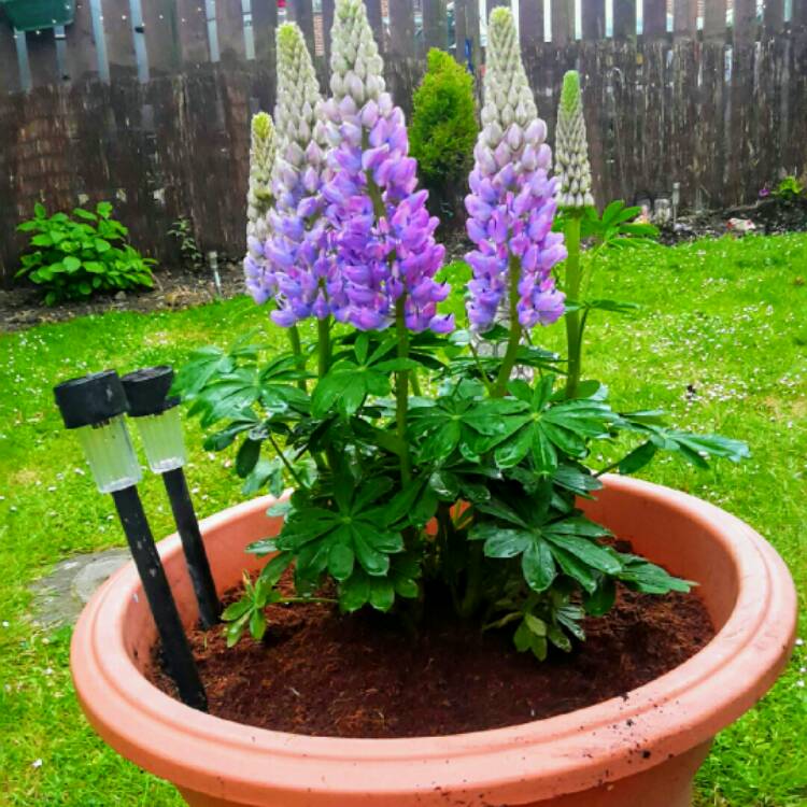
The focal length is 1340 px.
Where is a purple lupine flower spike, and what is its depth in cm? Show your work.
Position in the image: (510, 195)
Opposite edges: (500, 8), (526, 327)
Span in pixels = √((526 - 500)² + (327 - 8)²) = 320 px
Real span ≈ 25.1 cm
Distance from the camera = focal length · real span / span in pixels = 1340 · 25.1 / 320 = 105.1 cm
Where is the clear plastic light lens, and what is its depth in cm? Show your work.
Position in the image: (110, 455)
Opposite edges: (98, 424), (123, 489)
Span in pixels = √((123 - 98)² + (489 - 424)²) = 70 px
Real span ≈ 5.6 cm
Distance from the camera = focal length · real span / span in pixels = 1340 · 5.6 / 70 = 107.2 cm
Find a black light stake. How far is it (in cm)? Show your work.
Position in the image: (122, 480)
Opposite edges: (86, 377), (202, 709)
Span in pixels = √((202 - 86)² + (709 - 377)²) = 352 px
Real span ≈ 28.5 cm
Distance from the camera = focal length · real span / span in pixels = 1340 · 28.5 / 352 = 108.5 cm
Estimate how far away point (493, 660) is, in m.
1.185
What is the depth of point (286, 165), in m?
1.068
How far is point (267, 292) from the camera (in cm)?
115.9
